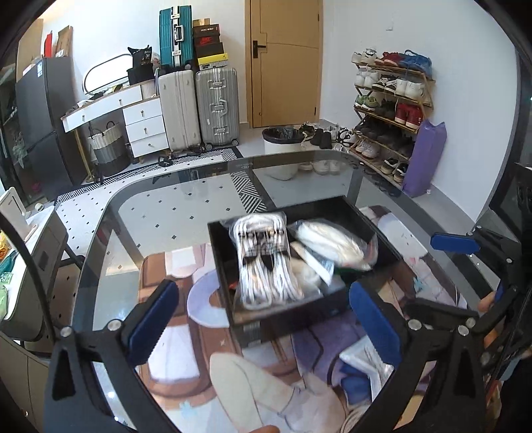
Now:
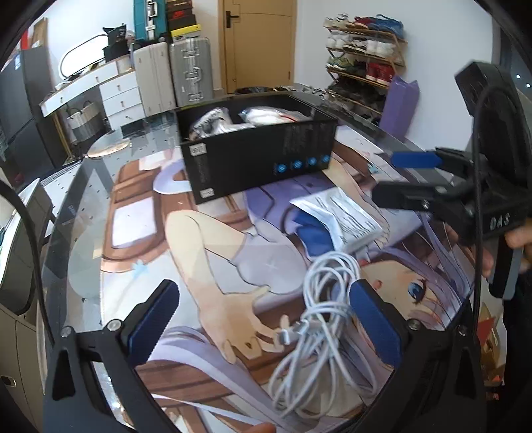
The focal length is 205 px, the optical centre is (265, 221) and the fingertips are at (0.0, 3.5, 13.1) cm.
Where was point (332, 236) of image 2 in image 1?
[372, 388]
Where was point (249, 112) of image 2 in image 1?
[301, 228]
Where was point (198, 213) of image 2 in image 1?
[244, 359]
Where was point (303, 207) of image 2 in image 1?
[352, 362]
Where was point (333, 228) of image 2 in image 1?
[375, 383]
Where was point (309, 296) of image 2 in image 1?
out of view
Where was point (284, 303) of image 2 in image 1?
out of view
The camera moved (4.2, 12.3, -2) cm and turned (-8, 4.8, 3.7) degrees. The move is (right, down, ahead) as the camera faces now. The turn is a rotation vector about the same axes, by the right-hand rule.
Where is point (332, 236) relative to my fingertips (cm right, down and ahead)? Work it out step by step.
Same point in image 1: (372, 388)
Lens distortion: too large to triangulate
Depth by eye ≈ 17.6 cm
Right of the camera ≈ 6.1 cm
Down from the camera ≈ 1.4 cm
From the fingertips = (right, down, depth) − fingertips = (6.1, 1.4, 17.6) − (0.0, 3.5, 13.1) = (6.1, -2.1, 4.5) cm
Is that point where the fingertips would close? no
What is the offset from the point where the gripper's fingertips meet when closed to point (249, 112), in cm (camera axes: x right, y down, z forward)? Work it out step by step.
Same point in image 1: (301, 228)
Lens distortion: too large to triangulate
Depth by eye ≈ 24.6 cm
Right of the camera ≈ -2.1 cm
Down from the camera ≈ -14.5 cm
From the fingertips = (right, down, depth) − fingertips = (-2.1, -14.5, 24.6) − (0.0, 3.5, 13.1) = (-2.1, -18.0, 11.5) cm
Is that point where the fingertips would close? no
